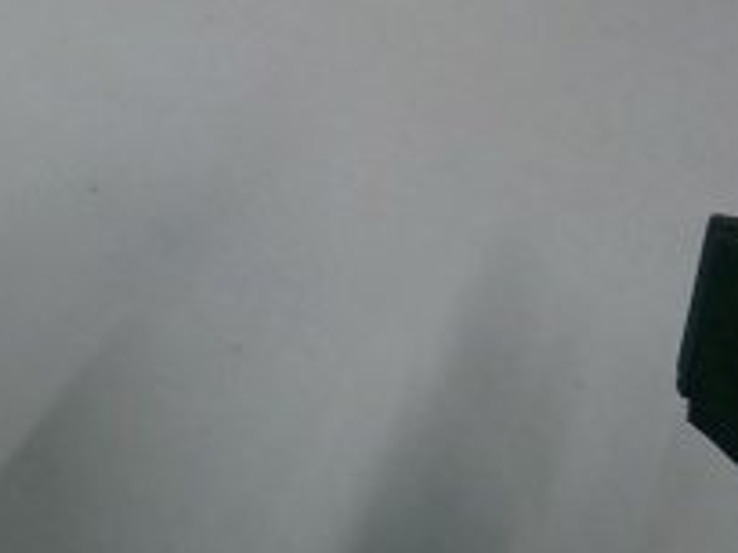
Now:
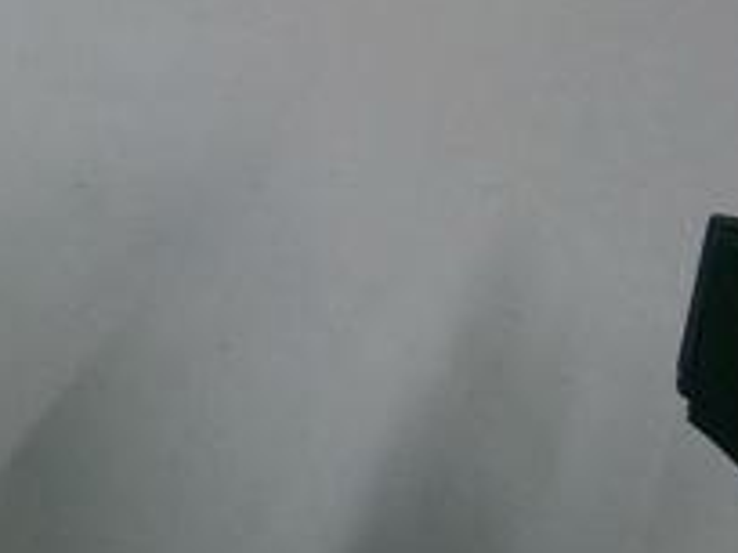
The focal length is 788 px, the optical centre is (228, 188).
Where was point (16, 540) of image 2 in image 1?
[26, 538]
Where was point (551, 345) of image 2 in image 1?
[560, 348]
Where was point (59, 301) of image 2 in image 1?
[69, 301]
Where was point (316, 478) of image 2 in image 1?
[325, 479]
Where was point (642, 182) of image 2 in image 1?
[650, 186]
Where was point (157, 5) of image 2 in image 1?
[167, 7]
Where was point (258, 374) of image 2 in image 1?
[267, 375]
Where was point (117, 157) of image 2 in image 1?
[127, 158]
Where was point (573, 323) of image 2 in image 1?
[581, 326]
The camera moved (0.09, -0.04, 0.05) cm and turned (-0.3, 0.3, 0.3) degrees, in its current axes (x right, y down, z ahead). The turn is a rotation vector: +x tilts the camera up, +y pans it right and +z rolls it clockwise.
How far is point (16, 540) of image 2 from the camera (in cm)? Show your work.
Match in image 1: (26, 538)
Lens distortion: small
Without the rotation = (26, 538) rotated by (0.3, -0.3, -0.3) degrees = (24, 535)
Disparity in x = 24 − 16 = 8 px, too small to triangulate
Depth ≈ 10.8 cm
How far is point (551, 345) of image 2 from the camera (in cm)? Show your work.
Match in image 1: (560, 348)
Lens distortion: small
Without the rotation = (560, 348) rotated by (0.3, -0.3, -0.3) degrees = (556, 342)
Disparity in x = 556 − 551 = 5 px, too small to triangulate
Depth ≈ 13.4 cm
